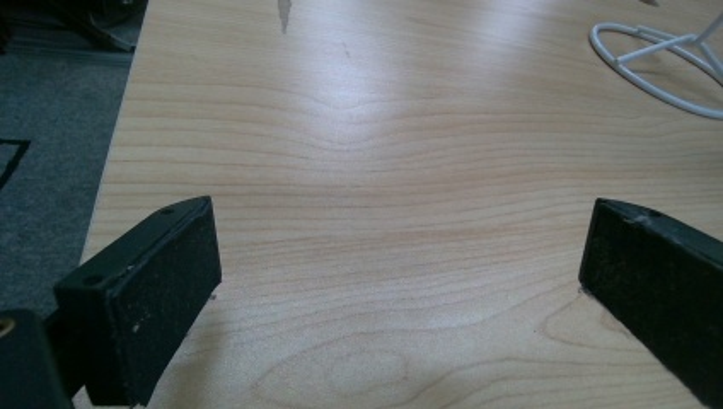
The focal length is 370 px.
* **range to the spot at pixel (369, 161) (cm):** 16
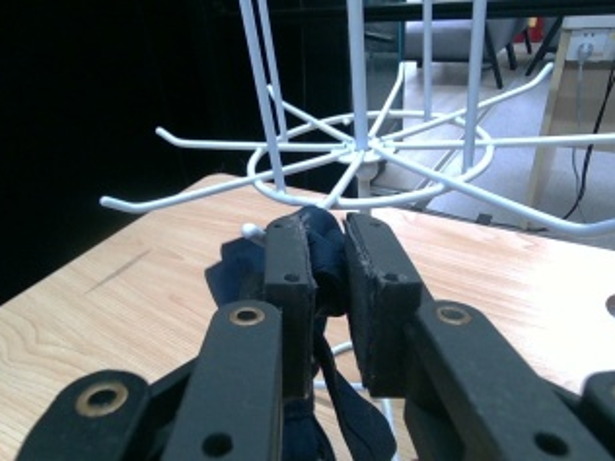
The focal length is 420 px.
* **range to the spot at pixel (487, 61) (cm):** 286
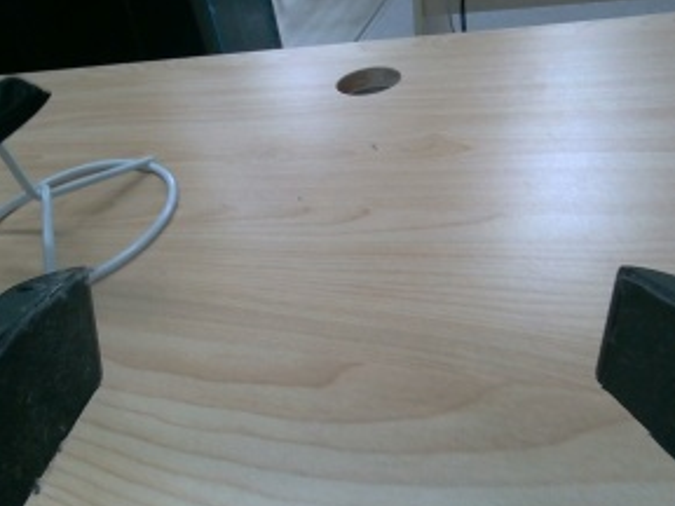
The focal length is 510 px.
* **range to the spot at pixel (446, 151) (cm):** 30
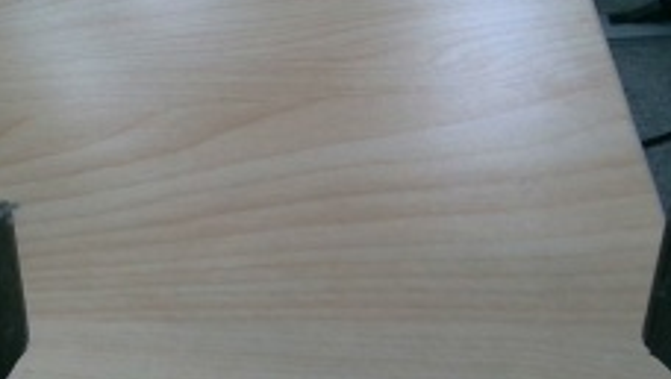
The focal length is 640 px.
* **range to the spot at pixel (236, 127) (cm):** 21
